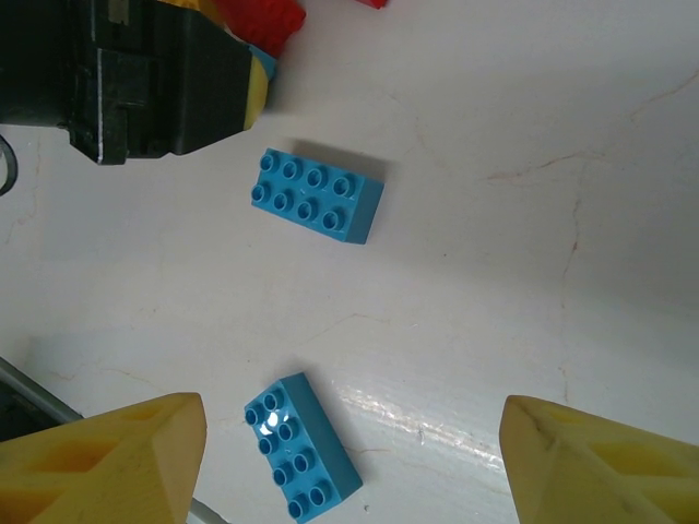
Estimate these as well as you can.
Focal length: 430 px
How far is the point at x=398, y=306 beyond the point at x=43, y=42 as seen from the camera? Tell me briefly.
Something like 0.049m.

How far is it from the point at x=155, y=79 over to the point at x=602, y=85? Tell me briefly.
Roughly 0.173m in a straight line.

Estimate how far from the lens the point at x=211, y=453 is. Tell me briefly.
About 0.266m from the camera.

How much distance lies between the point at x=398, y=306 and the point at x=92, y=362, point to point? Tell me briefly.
Best guess: 0.277m.

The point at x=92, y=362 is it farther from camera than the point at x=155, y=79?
Yes.

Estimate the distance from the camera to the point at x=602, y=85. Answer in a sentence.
It's roughly 0.160m from the lens.

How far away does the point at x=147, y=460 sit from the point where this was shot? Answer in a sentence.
The camera is 0.070m from the point at x=147, y=460.

